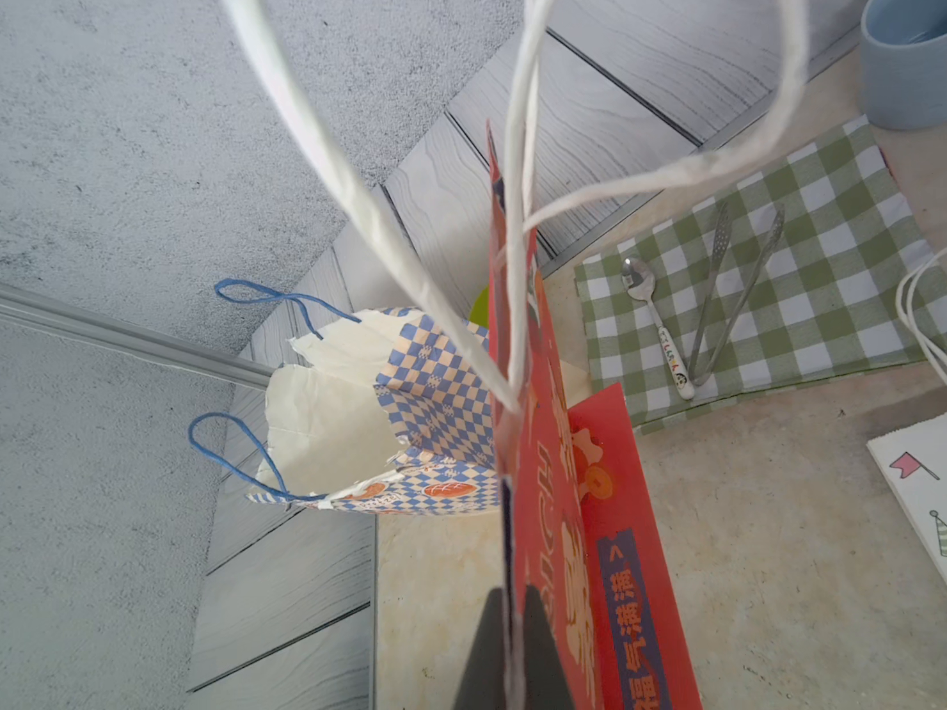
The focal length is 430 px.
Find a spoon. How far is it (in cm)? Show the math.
Pixel: (636, 274)
Endpoints: (631, 257), (681, 397)
Size in pixels = sqrt((681 - 631)^2 + (397 - 257)^2) = 149 px
Physical size: about 16.8 cm
Depth = focal length * physical size / size in pixels = 430 * 16.8 / 149 = 48.5 cm
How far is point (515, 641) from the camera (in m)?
0.075
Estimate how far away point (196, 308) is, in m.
0.657
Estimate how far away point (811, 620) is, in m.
0.330
